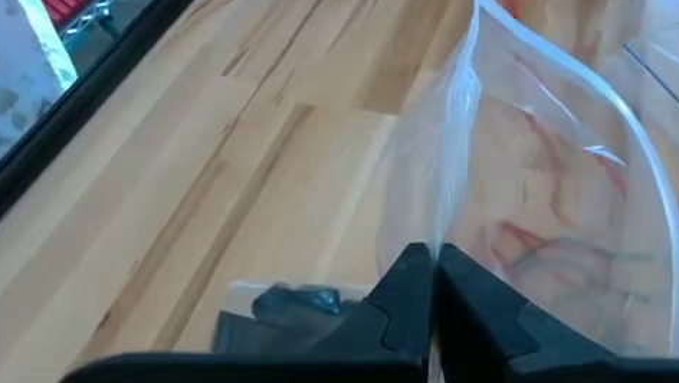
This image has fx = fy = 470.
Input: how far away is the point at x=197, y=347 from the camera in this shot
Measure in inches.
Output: around 11.3 in
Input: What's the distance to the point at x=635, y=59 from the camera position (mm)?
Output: around 332 mm
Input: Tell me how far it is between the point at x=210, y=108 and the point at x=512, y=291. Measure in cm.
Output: around 36.5 cm
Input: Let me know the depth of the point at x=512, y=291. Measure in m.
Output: around 0.078 m
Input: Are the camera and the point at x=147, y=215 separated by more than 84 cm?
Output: no
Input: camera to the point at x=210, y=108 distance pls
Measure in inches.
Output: around 15.9 in
